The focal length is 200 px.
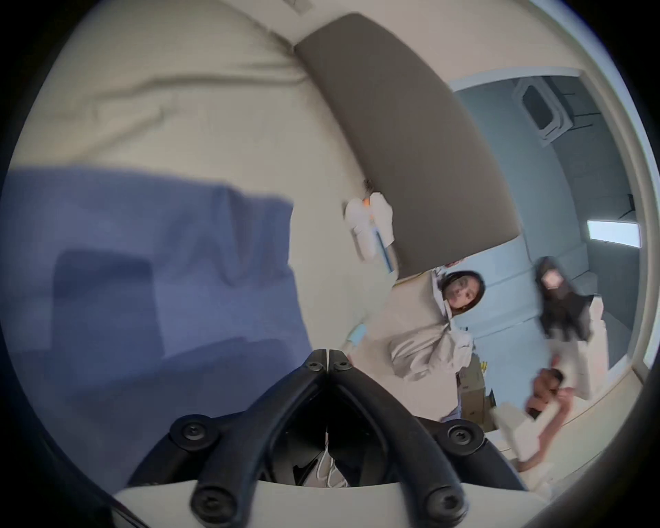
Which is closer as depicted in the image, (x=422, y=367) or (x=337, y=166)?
(x=337, y=166)

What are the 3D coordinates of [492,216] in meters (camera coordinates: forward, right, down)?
(0.509, 0.554, -0.168)

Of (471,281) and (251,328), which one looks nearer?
(251,328)

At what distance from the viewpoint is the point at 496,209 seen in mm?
495

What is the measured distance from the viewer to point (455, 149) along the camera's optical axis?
0.512m

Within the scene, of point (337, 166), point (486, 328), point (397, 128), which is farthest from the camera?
point (486, 328)

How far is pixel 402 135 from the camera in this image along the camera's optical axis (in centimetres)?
58.6

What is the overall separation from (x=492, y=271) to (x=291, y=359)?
4499 millimetres

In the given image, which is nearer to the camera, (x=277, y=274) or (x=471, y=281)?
(x=277, y=274)

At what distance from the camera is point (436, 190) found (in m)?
0.584

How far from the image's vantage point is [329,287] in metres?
0.270

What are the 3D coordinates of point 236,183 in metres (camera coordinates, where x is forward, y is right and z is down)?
(0.174, -0.096, -0.083)

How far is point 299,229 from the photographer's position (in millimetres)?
247

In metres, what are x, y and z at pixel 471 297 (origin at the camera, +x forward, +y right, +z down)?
(0.808, 0.705, 0.161)

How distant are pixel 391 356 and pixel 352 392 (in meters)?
0.841

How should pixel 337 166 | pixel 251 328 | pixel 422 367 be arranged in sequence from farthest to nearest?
pixel 422 367 → pixel 337 166 → pixel 251 328

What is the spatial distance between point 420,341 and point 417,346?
0.025 metres

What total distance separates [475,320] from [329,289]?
4661 millimetres

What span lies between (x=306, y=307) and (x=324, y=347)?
0.054m

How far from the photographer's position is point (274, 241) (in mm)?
193

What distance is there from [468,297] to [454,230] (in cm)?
44.5

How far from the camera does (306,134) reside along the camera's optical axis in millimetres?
365

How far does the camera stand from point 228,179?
0.166 m
